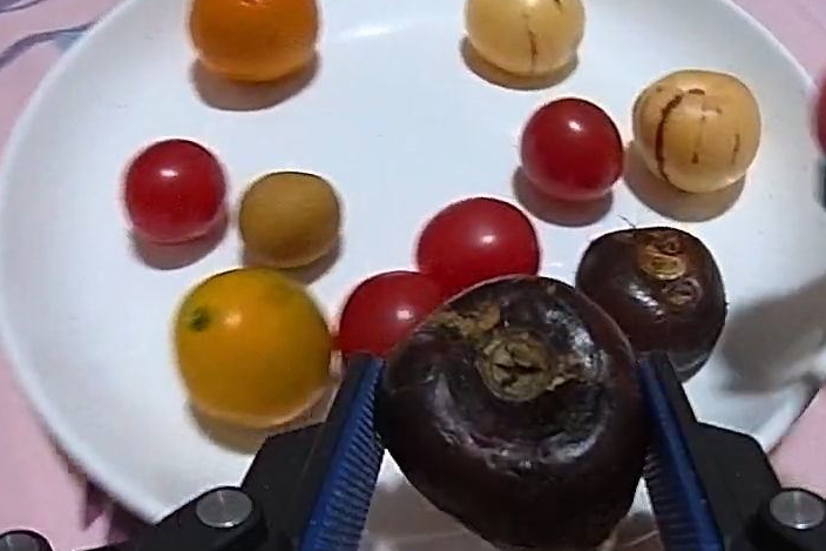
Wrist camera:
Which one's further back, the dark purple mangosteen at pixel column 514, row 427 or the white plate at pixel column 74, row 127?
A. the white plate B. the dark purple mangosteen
A

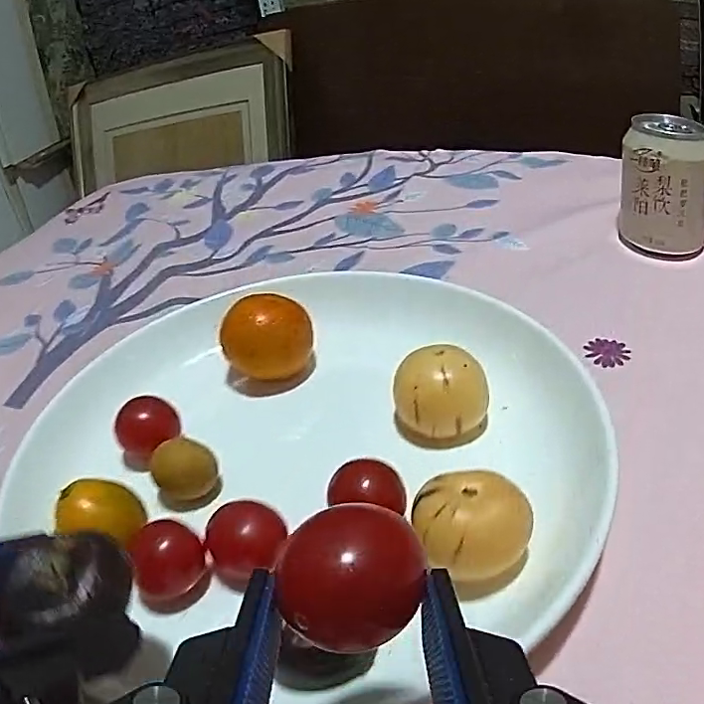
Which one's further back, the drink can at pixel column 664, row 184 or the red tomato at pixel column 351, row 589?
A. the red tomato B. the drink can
B

